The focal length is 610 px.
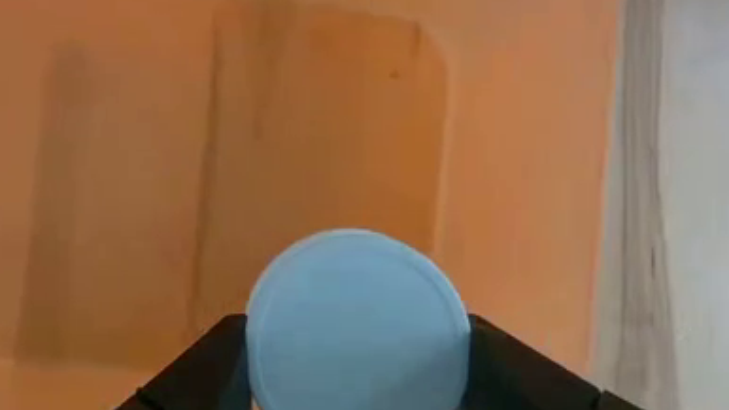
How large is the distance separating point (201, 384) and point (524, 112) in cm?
13.9

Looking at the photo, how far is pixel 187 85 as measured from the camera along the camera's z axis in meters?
0.17

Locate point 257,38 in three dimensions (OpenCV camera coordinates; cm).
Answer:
(-3.0, -4.6, 17.4)

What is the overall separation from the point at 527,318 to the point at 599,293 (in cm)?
2.4

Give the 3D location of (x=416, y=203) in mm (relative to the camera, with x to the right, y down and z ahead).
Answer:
(14, 0, 177)

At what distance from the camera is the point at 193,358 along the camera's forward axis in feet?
0.28

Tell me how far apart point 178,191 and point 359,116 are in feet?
0.18

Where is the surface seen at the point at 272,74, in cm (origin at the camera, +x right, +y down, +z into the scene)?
(-2.6, -3.6, 17.3)

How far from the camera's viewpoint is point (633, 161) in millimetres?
195

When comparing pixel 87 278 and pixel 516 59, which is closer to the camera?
pixel 87 278

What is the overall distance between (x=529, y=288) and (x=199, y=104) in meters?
0.11

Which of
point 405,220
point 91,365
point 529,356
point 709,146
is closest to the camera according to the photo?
point 529,356

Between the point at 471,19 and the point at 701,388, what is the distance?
129mm

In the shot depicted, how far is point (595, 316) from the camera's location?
0.609ft

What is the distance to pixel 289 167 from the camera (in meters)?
0.17

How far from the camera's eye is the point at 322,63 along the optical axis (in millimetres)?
176

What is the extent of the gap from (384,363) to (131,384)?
8.7cm

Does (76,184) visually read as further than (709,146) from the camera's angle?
No

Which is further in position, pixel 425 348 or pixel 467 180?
pixel 467 180

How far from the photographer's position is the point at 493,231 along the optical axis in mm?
181

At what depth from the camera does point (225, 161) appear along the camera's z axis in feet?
0.55

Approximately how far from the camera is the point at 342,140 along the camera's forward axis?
175mm

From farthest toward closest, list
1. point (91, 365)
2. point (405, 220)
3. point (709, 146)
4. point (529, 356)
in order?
point (709, 146), point (405, 220), point (91, 365), point (529, 356)
